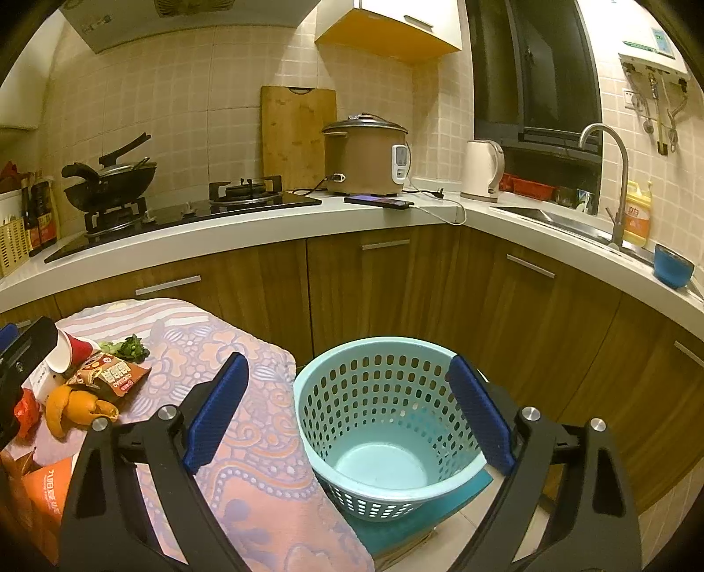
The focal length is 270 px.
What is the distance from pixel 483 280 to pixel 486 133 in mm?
933

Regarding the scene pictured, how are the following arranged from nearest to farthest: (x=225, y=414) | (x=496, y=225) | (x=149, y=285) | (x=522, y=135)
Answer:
(x=225, y=414) → (x=149, y=285) → (x=496, y=225) → (x=522, y=135)

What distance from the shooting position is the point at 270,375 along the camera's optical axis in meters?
0.282

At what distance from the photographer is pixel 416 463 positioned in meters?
0.431

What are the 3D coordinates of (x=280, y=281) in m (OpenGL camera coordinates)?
(-0.149, 0.009, -0.560)

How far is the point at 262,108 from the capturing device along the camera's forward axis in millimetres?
826

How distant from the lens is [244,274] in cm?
51.3

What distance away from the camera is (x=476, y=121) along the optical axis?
114.0cm

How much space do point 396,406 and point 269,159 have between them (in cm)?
90.5

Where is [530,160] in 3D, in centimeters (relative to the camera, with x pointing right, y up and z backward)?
(83.6, 58.5, -95.8)

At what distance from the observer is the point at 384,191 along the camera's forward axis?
2.491 ft

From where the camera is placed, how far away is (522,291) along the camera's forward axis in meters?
0.586

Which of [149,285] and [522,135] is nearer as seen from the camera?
[149,285]

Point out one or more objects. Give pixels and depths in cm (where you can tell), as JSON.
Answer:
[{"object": "peel", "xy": [78, 407]}, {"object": "kettle", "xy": [484, 169], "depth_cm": 85.4}, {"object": "phone", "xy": [378, 202], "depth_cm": 59.2}, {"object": "rice cooker", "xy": [364, 154], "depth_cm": 70.1}, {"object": "teal stand", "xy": [462, 496], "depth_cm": 32.8}, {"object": "table run wooden cabinets", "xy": [396, 285], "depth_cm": 72.8}]

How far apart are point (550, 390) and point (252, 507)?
0.713m

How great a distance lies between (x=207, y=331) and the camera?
334 mm

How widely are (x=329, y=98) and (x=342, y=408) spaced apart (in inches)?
43.57

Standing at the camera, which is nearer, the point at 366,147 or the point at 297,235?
the point at 297,235
